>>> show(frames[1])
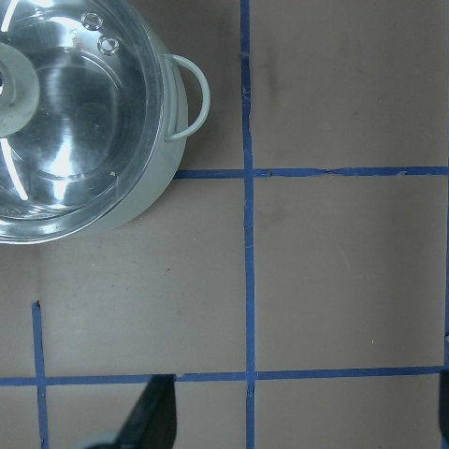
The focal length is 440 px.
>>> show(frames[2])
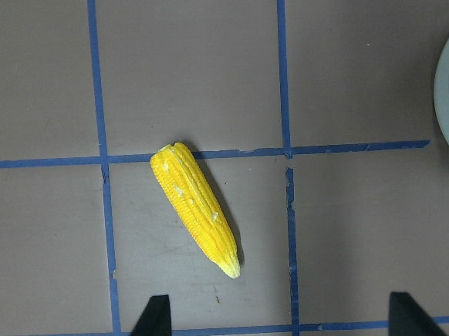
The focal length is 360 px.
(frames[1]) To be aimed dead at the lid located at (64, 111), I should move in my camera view up.
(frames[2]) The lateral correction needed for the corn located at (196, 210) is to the left.
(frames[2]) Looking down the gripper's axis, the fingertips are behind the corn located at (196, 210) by 26.3 centimeters.
